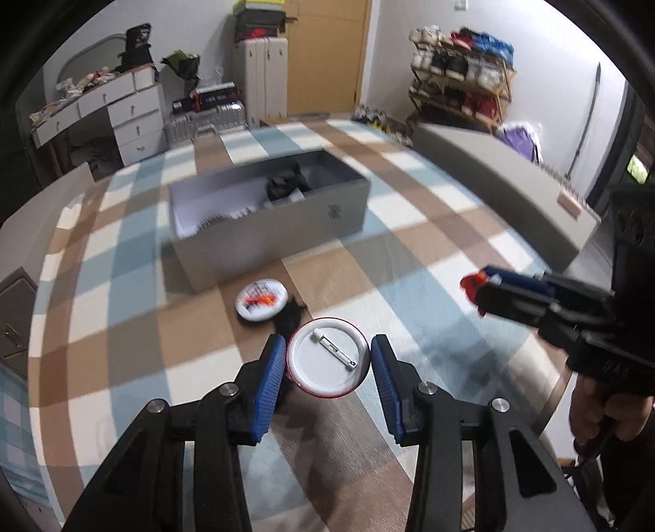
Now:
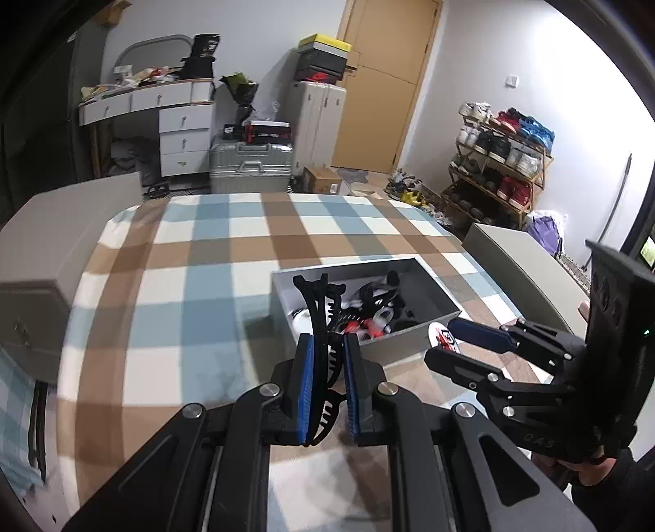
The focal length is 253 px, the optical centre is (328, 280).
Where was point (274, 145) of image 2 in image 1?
[223, 107]
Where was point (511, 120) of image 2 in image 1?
[464, 38]
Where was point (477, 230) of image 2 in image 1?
[426, 132]
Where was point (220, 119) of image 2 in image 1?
[169, 98]
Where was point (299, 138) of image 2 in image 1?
[250, 94]
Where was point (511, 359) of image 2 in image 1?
[473, 243]
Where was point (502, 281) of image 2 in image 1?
[459, 175]
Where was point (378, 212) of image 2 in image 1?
[311, 132]
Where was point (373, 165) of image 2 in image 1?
[333, 106]
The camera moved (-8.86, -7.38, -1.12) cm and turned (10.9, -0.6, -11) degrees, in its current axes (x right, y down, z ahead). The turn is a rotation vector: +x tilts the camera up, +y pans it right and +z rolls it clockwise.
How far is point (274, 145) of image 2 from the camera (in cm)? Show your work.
Match in image 1: (223, 107)
Lens distortion: too large to triangulate
Depth ~ 123.0 cm
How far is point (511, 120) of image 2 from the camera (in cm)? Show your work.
Match in image 1: (464, 38)
Lens distortion: too large to triangulate
Depth ~ 98.3 cm
